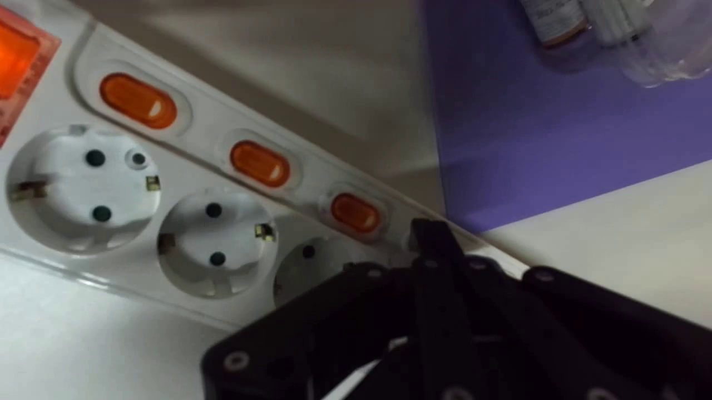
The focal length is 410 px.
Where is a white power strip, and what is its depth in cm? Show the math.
Location: (152, 171)
Endpoints: (130, 295), (239, 103)
Size in the image = sqrt((239 - 130)^2 + (295 - 103)^2) = 221 px
Physical size: about 7.0 cm
Depth = focal length * physical size / size in the image = 410 * 7.0 / 221 = 13.0 cm
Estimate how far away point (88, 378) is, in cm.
16.4
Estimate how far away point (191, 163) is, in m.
0.13
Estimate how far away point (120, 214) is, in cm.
13.1
